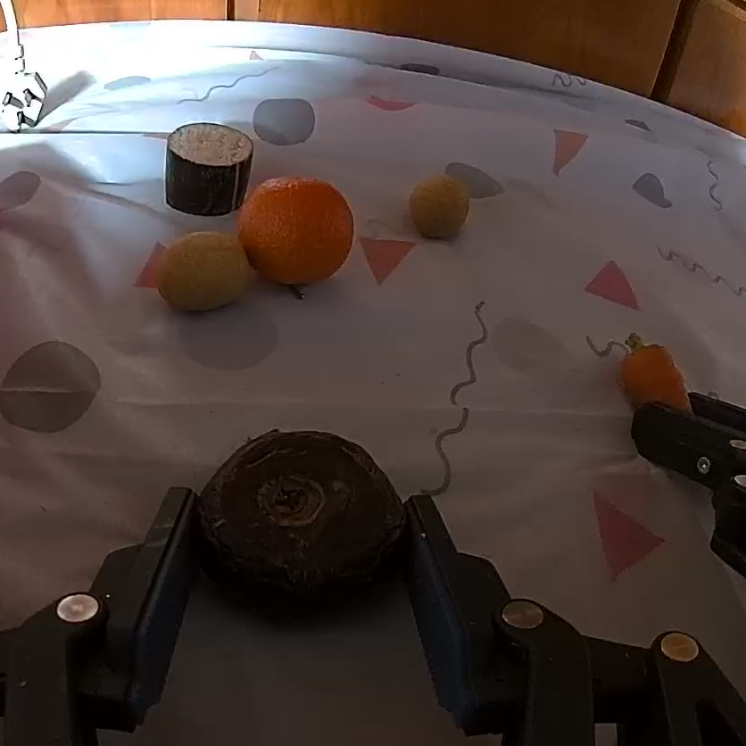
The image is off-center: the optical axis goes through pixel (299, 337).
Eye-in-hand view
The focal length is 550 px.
What translation vector, in centimeters, points from the camera to the dark cut cylinder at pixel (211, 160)? Axes: x right, y down, z forward.
=> -3.3, -7.7, 19.8
so where's the dark round beet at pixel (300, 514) relative to the camera? x, y, z please, in centimeters, axes x right, y down, z forward.
=> 0.1, 3.0, 10.6
